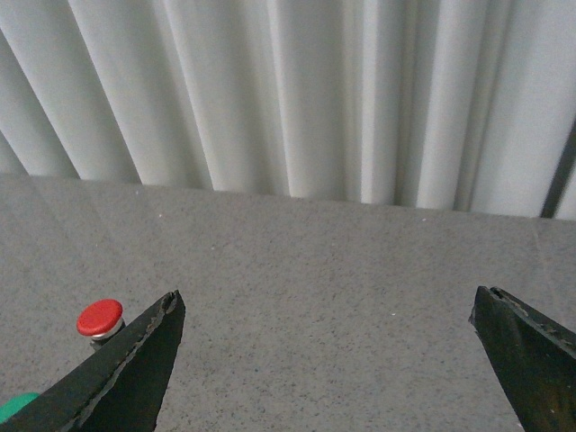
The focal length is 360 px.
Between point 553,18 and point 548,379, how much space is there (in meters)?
0.437

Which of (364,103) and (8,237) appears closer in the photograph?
(364,103)

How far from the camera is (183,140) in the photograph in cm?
66.7

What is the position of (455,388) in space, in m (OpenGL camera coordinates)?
(0.146, -0.147, -0.309)

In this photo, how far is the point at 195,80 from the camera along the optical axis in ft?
1.700

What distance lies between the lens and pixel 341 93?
518mm

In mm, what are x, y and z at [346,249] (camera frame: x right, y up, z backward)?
(76, -39, -473)

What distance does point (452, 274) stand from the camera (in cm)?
41.7

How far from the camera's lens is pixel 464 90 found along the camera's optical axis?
43.7 centimetres

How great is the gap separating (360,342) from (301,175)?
0.294 m

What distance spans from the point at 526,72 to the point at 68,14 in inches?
25.07

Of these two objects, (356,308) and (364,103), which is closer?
(356,308)

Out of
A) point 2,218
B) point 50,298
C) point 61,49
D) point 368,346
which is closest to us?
point 368,346

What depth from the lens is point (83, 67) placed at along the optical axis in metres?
0.584

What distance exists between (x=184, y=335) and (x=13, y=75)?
57.0 cm

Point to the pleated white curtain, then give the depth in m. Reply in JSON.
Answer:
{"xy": [297, 100], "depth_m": 0.502}

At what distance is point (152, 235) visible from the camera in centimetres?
54.9

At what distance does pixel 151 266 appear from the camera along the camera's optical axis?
1.599 ft
